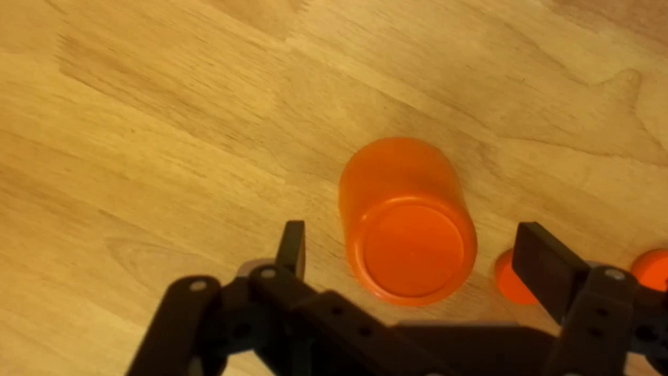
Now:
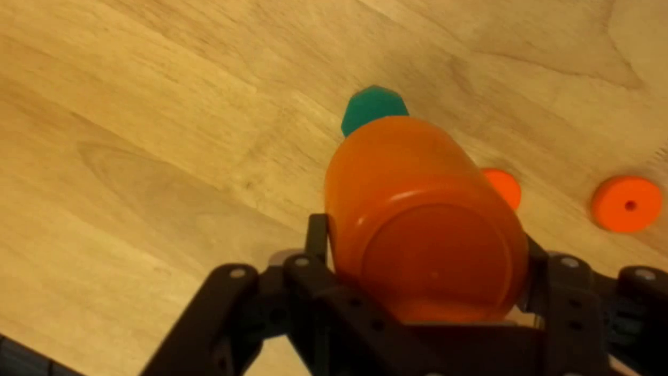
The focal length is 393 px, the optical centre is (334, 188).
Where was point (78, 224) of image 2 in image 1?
[106, 317]
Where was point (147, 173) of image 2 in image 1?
[177, 265]
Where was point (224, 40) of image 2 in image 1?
[251, 137]
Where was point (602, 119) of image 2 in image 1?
[636, 196]
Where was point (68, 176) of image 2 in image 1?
[96, 271]
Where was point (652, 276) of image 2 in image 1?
on the gripper
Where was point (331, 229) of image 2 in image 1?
moved
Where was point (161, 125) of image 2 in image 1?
[189, 219]
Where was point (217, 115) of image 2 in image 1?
[245, 207]
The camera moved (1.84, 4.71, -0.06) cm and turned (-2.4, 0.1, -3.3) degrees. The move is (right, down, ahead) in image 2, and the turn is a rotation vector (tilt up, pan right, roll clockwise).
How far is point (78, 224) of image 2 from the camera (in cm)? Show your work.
Same point in image 1: (106, 317)
Lens distortion: small
Corrected for the turn = (106, 317) rotated by (2.4, -0.1, 3.3) degrees = (101, 286)
Shift in y = 286 − 224 = 62 px
Pixels from centre = 286 − 188 = 98 px
Depth = (focal length × move down − pixels from centre × move ahead) / shift = (393 × 4.71 − 98 × (-0.06)) / 62 = (1851.03 − (-5.88)) / 62 = 1856.91 / 62 = 30.0 cm
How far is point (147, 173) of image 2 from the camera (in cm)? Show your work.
Same point in image 1: (177, 265)
Lens distortion: small
Corrected for the turn = (177, 265) rotated by (2.4, -0.1, 3.3) degrees = (174, 239)
Shift in y = 239 − 173 = 66 px
Pixels from centre = 239 − 188 = 51 px
Depth = (focal length × move down − pixels from centre × move ahead) / shift = (393 × 4.71 − 51 × (-0.06)) / 66 = (1851.03 − (-3.06)) / 66 = 1854.09 / 66 = 28.1 cm
